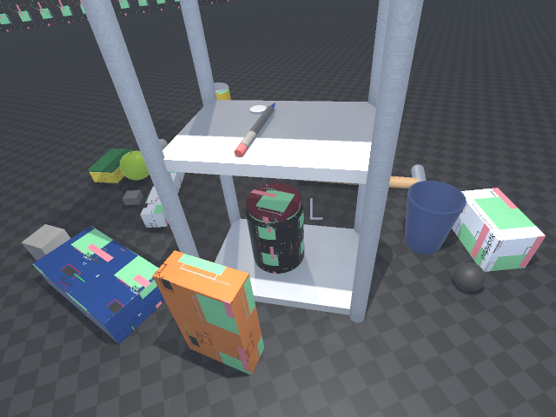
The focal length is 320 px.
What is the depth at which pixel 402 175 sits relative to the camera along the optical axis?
2.394 ft

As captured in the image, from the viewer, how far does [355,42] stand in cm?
162.4

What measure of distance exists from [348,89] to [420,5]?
99.4cm

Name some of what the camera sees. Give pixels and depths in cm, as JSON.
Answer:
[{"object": "box", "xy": [103, 281], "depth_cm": 48.4}, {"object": "block", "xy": [133, 197], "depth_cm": 70.4}, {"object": "jar", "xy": [275, 227], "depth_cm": 45.0}]

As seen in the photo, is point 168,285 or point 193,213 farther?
point 193,213

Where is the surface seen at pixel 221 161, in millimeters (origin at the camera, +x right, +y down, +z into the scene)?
(-60, -51, 344)

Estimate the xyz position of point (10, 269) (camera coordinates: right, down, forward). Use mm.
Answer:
(-493, 113, 593)

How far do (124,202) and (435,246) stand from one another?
632 mm

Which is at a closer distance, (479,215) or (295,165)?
(295,165)

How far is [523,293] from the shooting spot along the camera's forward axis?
480 mm

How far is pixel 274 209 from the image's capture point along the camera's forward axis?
45.0cm

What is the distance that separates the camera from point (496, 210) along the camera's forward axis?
514 mm

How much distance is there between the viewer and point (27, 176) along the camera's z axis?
2.769 ft

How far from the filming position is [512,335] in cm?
43.3

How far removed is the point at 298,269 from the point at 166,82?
116.2 cm

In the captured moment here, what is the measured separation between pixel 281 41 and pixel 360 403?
1782 millimetres

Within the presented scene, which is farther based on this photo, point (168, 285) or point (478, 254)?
point (478, 254)

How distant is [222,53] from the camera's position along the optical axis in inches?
64.67
